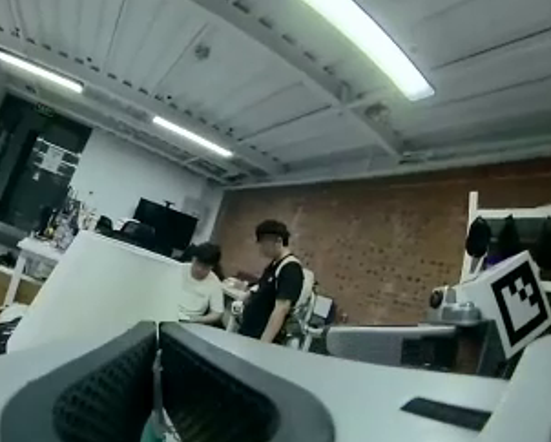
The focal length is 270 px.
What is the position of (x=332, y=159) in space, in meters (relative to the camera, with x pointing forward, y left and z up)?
(4.159, -0.848, 0.857)

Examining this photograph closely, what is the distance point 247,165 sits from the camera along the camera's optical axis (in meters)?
4.893

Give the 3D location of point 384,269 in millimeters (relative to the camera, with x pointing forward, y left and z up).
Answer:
(3155, -1170, -514)

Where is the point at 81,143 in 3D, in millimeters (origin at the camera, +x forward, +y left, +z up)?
(3882, 3331, 1372)

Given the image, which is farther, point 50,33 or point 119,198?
point 119,198

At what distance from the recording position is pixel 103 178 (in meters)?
3.999

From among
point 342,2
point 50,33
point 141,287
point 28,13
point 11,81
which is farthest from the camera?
point 11,81

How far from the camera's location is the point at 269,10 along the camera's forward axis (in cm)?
187.3

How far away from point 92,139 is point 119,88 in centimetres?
136.4

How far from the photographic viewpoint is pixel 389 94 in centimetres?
264.5

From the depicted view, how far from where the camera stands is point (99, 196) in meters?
3.985

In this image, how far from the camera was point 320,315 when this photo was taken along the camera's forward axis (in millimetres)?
3078

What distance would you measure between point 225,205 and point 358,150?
2.933 metres

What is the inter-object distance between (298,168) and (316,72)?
2.340 metres

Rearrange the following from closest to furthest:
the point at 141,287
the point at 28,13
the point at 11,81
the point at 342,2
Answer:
the point at 141,287 < the point at 342,2 < the point at 28,13 < the point at 11,81

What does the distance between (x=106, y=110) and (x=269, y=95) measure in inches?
101.09

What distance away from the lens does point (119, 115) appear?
363.1 centimetres

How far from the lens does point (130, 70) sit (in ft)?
9.190

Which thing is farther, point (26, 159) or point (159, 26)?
point (26, 159)

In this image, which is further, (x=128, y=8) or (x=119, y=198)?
(x=119, y=198)

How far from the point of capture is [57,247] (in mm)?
1528

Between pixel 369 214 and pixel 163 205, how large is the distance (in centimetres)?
330.2

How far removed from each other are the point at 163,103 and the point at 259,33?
2.136 m
